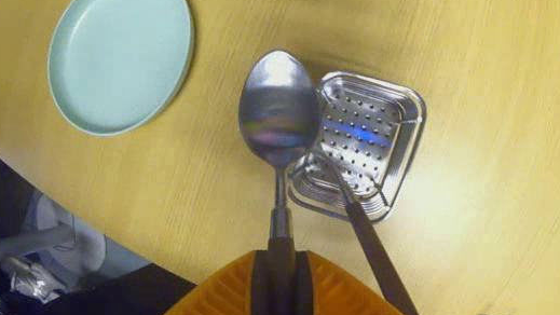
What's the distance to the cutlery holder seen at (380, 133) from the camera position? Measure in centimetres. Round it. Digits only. 30
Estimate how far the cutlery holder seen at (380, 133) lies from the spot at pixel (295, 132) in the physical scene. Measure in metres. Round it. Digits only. 0.17
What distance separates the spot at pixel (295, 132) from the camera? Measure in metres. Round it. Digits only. 0.16
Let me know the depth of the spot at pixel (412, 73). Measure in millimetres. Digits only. 295
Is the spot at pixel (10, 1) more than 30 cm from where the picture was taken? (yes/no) yes
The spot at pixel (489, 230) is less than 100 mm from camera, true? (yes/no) no
